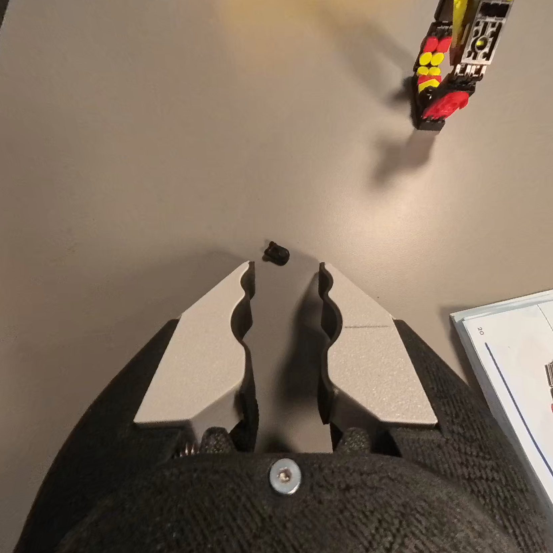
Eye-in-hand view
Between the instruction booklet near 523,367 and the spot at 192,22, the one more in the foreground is the instruction booklet near 523,367.
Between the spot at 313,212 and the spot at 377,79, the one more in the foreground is the spot at 313,212.
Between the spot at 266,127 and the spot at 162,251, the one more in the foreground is the spot at 162,251.
